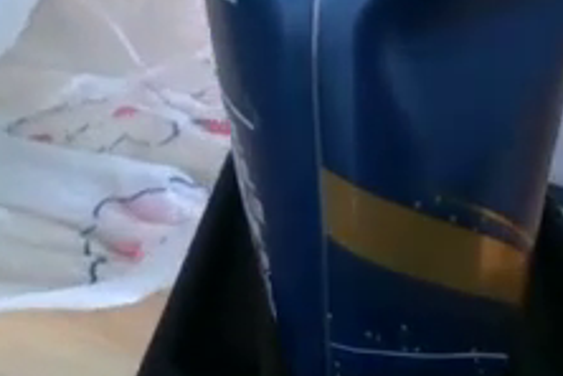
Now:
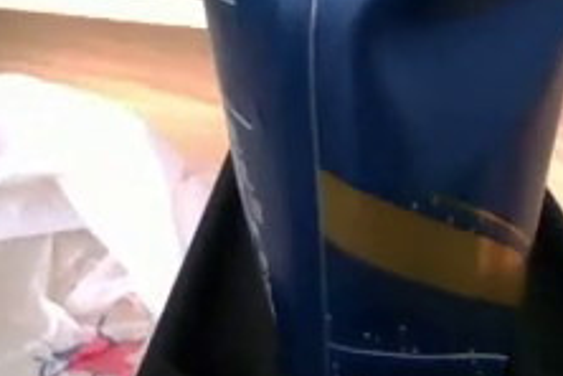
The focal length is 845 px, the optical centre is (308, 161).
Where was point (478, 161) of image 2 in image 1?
on the gripper
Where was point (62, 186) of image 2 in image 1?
out of view
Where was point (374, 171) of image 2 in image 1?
on the gripper
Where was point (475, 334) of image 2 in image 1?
on the gripper
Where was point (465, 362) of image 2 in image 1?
on the gripper
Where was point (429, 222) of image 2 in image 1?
on the gripper
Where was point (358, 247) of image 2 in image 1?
on the gripper
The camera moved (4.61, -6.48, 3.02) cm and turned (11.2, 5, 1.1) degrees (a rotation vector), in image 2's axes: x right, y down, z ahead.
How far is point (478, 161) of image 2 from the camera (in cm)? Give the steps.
In image 1: it moves with the camera, so can't triangulate
Depth ≈ 6.2 cm
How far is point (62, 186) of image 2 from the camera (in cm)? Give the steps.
In image 1: out of view, so can't triangulate
Depth ≈ 46.6 cm
